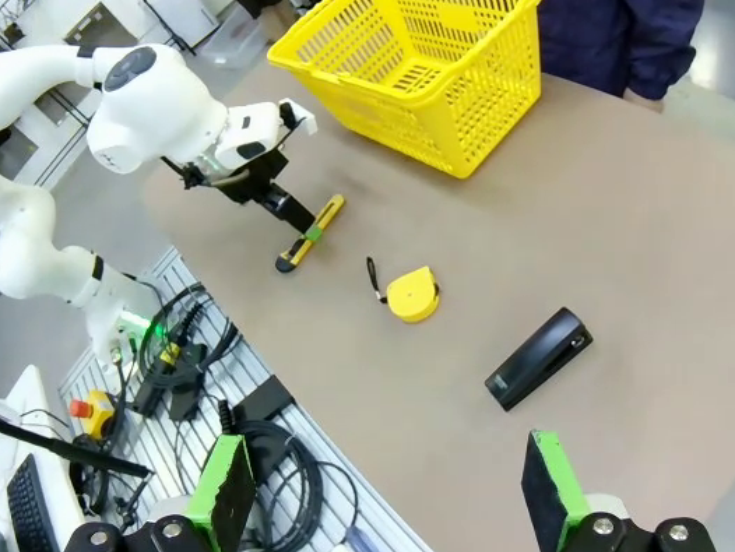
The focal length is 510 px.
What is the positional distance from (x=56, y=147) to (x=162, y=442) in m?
3.772

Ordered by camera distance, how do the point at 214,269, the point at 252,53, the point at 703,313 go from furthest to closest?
the point at 252,53, the point at 214,269, the point at 703,313

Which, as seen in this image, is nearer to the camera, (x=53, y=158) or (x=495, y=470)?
(x=495, y=470)

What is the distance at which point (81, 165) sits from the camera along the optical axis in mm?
3636

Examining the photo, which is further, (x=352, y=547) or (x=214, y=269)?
(x=214, y=269)

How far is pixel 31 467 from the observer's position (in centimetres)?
91.3

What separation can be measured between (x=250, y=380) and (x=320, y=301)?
10.70 inches

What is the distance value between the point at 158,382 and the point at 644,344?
0.830 m

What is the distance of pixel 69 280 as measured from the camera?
865 mm

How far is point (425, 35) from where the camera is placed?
2.567 feet

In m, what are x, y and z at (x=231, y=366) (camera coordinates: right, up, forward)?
(-0.249, -0.165, 0.892)

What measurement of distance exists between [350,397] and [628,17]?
2.299 feet

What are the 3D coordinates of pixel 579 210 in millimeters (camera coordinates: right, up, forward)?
(255, 80, 572)

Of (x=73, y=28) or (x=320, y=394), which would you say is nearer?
(x=320, y=394)

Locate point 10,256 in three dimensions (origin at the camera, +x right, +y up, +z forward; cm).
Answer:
(-63.0, 3.7, 73.9)

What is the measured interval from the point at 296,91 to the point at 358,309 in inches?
22.03

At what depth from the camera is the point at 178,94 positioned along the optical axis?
1.617ft

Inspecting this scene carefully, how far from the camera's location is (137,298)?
101.1cm

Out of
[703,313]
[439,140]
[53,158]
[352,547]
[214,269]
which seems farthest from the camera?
[53,158]

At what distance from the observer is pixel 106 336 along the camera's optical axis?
3.176 ft

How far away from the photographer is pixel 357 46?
78.8 cm

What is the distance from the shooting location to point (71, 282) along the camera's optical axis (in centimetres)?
87.4

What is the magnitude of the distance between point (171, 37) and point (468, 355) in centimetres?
421.0
